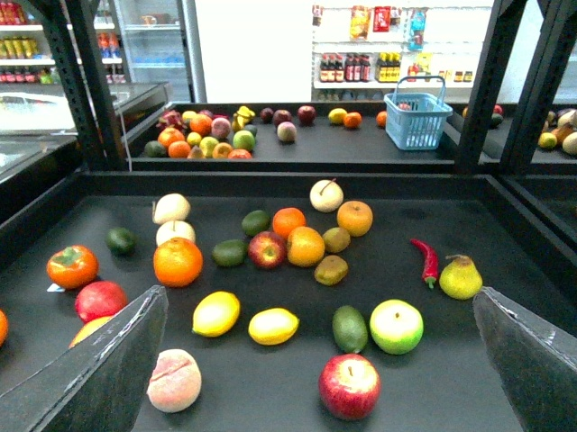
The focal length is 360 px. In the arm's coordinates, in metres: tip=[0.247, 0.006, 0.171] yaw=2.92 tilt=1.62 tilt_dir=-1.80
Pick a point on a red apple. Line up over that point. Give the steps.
Red apple: at (349, 385)
Where the gripper would land: below the image
Offset right in the image ≈ 0.060 m
Offset up in the image ≈ 0.237 m
Image right, in the arm's axes = (cos(yaw), sin(yaw)) = (cos(2.92), sin(2.92)) = (-0.976, 0.220)
Image up, in the arm's axes = (-sin(yaw), cos(yaw)) = (-0.220, -0.976)
Move = offset right · image right + offset up · image up = 0.060 · (-0.976, 0.220) + 0.237 · (-0.220, -0.976) = (-0.111, -0.218) m
Target = tip + move = (0.247, 0.006) + (-0.111, -0.218) = (0.136, -0.212) m
Distance to move = √((-0.111)² + (-0.218)²) = 0.245 m
Lined up to begin with (within 0.02 m)? 0.245 ≥ 0.02, so no
